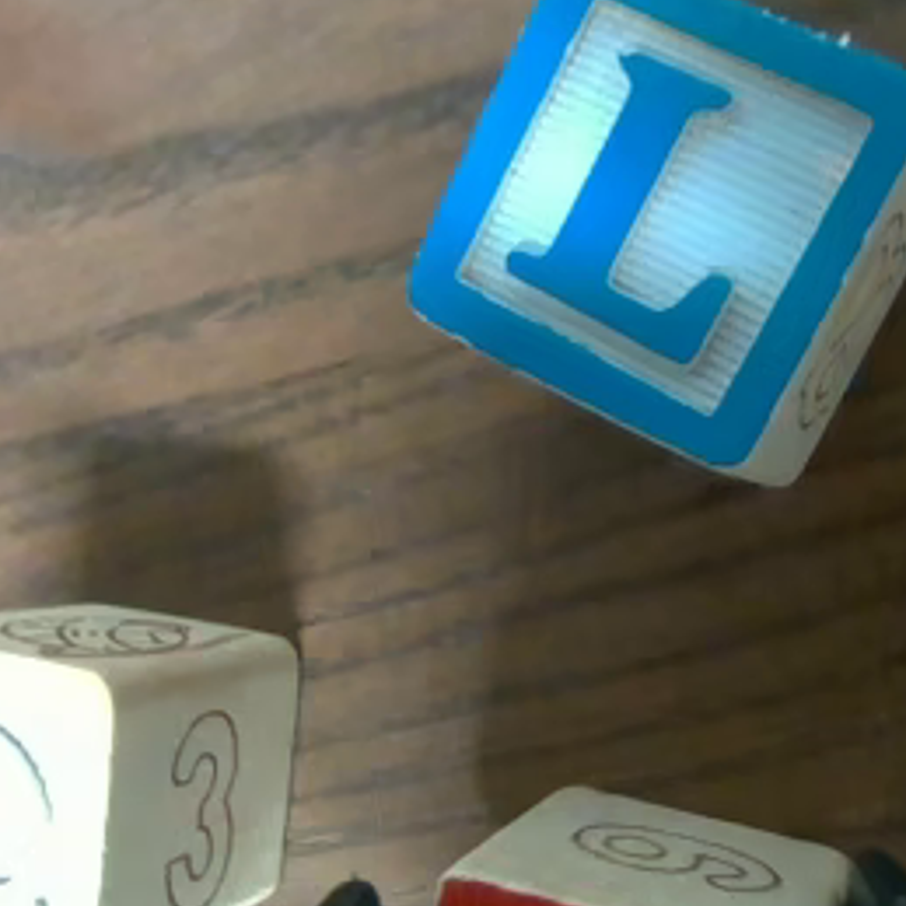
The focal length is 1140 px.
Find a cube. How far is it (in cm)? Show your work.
Location: (683, 222)
Edge pixels: (587, 408), (781, 20)
Size in the image = √((781 − 587)² + (408 − 20)²) = 434 px
True size ≈ 3.0 cm
Depth = focal length × true size / size in the image = 1140 × 3.0 / 434 = 7.9 cm
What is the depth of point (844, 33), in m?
0.107
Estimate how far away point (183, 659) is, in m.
0.108
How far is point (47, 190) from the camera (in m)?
0.134
